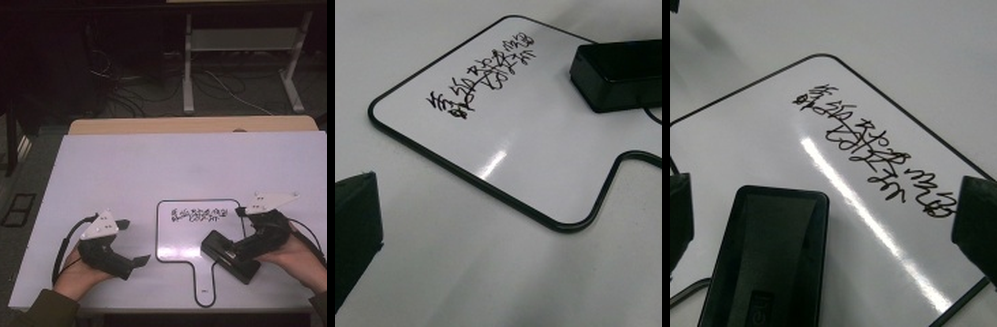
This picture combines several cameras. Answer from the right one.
Figure out the depth difference between the small paddle-shaped whiteboard at (776, 135) and the closer spot at pixel (919, 249)
[a] 116 mm [b] 69 mm [c] 41 mm [d] 196 mm
Answer: [c] 41 mm
Figure out the depth difference between the spot at pixel (842, 221) and the closer black eraser block at (774, 259)
[a] 30 mm [b] 44 mm
Answer: [b] 44 mm
Figure out the depth difference between the spot at pixel (907, 17) and the closer spot at pixel (796, 131)
[a] 138 mm [b] 66 mm [c] 200 mm [d] 95 mm
Answer: [d] 95 mm
What's the depth to the spot at pixel (707, 222)?
[a] 98 mm [b] 293 mm [c] 169 mm
Answer: [c] 169 mm
How far is the small paddle-shaped whiteboard at (776, 135) to the black eraser block at (774, 259)?
[a] 101 mm [b] 51 mm
Answer: [a] 101 mm
What distance separates the spot at pixel (919, 249) from the spot at pixel (989, 48)?
[a] 357 mm [b] 205 mm
Answer: [b] 205 mm
